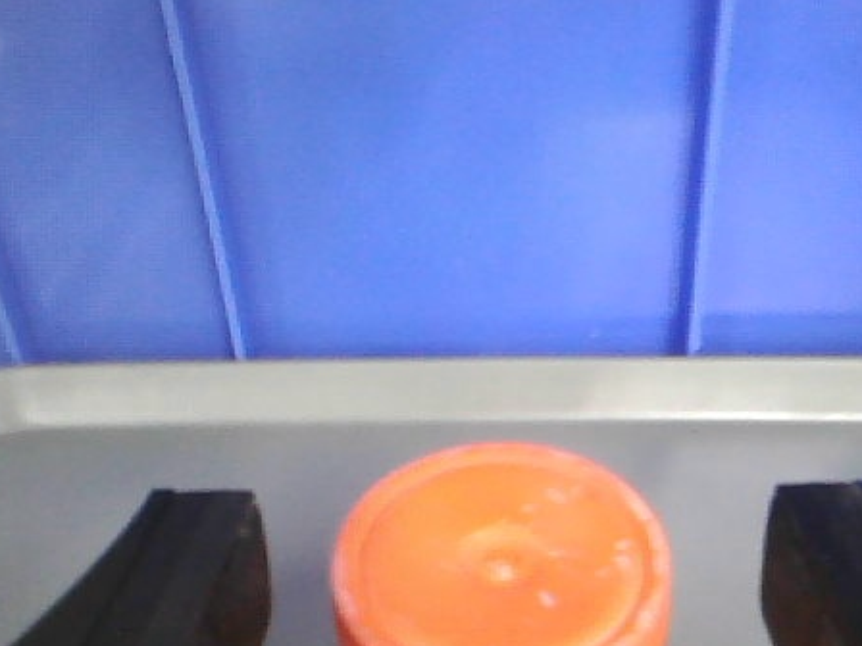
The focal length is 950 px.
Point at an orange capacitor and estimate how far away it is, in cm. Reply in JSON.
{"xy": [499, 570], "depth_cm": 12.5}
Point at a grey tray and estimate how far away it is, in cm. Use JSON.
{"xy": [22, 468], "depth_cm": 27.0}
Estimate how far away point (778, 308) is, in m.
0.290
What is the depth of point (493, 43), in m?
0.248
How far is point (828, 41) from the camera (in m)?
0.248
